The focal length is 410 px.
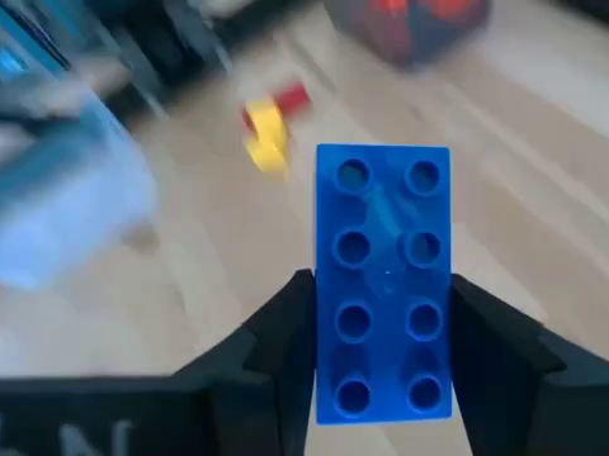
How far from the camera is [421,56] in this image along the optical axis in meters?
0.405

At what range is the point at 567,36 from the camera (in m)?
0.371

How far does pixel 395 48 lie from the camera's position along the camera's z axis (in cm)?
40.2

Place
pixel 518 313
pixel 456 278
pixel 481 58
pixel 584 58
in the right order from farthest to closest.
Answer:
pixel 481 58 > pixel 584 58 > pixel 456 278 > pixel 518 313

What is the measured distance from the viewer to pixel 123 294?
1.353ft

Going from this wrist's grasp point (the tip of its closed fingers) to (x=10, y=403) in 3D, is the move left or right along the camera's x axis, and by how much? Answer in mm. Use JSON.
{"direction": "left", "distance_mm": 46}

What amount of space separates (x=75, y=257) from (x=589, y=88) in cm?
52.8

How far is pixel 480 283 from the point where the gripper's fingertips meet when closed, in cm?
21.5

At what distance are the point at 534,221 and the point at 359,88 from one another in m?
0.233

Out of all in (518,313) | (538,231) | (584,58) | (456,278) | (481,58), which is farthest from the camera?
(481,58)

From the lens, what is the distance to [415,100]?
399 millimetres

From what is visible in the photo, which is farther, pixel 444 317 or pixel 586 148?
pixel 586 148

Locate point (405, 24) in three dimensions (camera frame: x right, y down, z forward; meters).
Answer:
(0.095, -0.192, 0.374)

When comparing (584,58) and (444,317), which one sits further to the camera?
(584,58)

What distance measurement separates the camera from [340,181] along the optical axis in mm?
99

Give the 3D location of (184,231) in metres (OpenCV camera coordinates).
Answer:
(-0.119, 0.003, 0.424)

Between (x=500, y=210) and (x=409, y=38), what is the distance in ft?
0.636

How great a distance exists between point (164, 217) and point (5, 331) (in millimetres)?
197

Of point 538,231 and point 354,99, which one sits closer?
point 538,231

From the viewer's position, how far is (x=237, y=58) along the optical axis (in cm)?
54.3

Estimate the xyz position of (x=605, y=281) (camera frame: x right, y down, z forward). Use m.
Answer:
(0.206, 0.037, 0.259)

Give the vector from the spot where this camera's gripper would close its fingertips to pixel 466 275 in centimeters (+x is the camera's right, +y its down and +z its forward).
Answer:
(10.1, 1.8, 19.0)

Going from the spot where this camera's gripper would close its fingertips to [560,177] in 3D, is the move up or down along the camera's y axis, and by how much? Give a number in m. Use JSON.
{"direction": "up", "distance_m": 0.058}

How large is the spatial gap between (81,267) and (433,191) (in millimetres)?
445

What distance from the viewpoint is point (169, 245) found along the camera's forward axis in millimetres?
423

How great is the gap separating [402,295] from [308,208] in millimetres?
289

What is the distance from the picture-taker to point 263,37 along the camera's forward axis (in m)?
0.545
